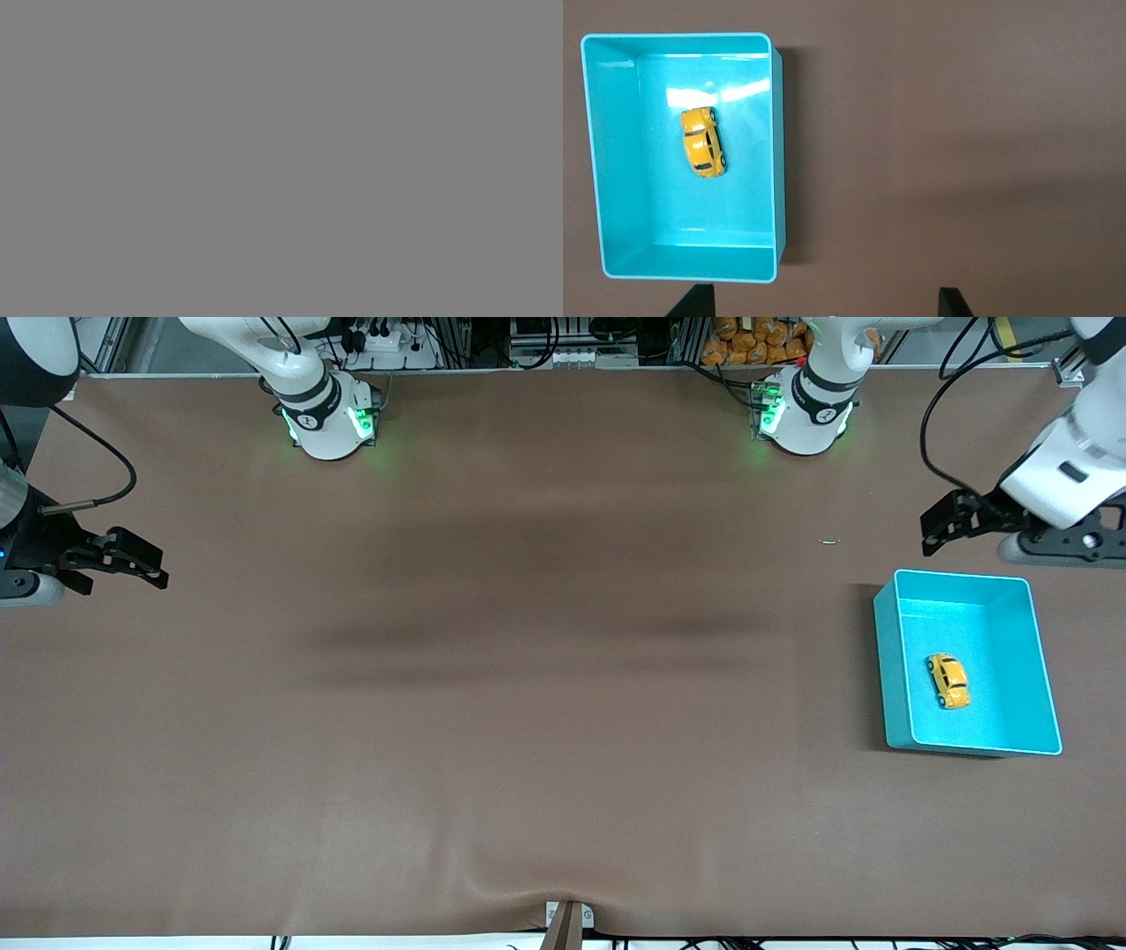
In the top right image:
- Is the turquoise rectangular plastic bin at <777, 151> left or right of the robot hand?
- left
- How far apart sideways are the gripper tips and the small yellow beetle-shaped toy car at <702, 142>, and in what direction?
- 20 centimeters left
- Would the small yellow beetle-shaped toy car at <702, 142> remain out ahead of the end effector after it moves 20 centimeters forward? (Y/N)
- Y
- how far do the fingers have to go forward to get to the turquoise rectangular plastic bin at <777, 151>
- ~37 centimeters
- My camera shows the small yellow beetle-shaped toy car at <702, 142>; should I move up or down in this frame to point straight at it?
- up
